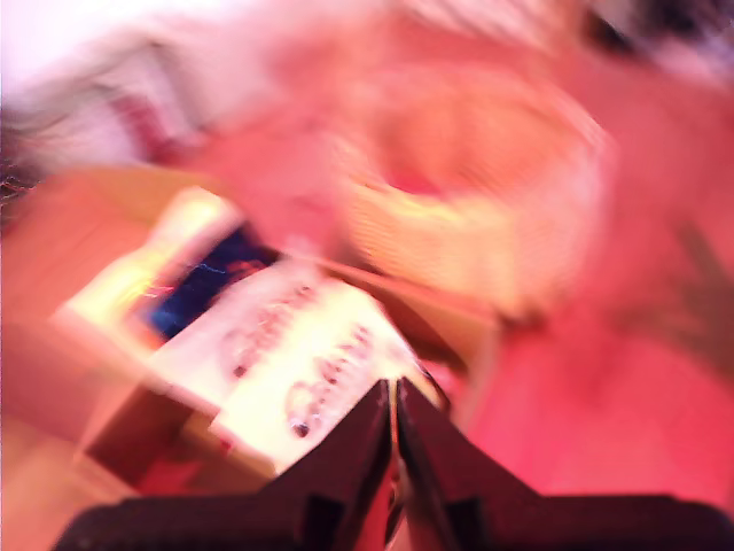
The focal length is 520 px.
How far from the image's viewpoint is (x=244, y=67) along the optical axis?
0.723 metres

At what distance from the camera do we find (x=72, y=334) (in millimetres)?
438

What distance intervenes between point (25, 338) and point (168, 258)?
214mm

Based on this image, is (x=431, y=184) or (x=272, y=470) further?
(x=431, y=184)

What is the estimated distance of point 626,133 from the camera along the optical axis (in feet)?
1.646

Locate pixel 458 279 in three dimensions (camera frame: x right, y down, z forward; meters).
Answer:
(0.059, -0.002, 0.370)

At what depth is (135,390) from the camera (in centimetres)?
33.5

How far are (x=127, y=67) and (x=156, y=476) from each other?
1.459 feet

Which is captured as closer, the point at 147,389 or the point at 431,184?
the point at 147,389

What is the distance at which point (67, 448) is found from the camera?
0.380 meters

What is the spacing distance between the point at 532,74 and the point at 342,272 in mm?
370

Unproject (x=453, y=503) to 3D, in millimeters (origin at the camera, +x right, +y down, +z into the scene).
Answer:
(11, 31, 72)

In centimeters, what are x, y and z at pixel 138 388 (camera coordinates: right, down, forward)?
(-15.3, 6.9, 33.6)

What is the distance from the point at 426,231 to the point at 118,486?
242 mm

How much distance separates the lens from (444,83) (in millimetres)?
451

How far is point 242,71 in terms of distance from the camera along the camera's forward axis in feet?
2.318

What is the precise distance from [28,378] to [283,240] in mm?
235

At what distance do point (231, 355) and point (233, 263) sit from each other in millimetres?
64

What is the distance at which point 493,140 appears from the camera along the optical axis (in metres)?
0.460

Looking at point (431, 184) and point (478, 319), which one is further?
point (431, 184)

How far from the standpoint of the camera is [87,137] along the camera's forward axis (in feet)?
1.795
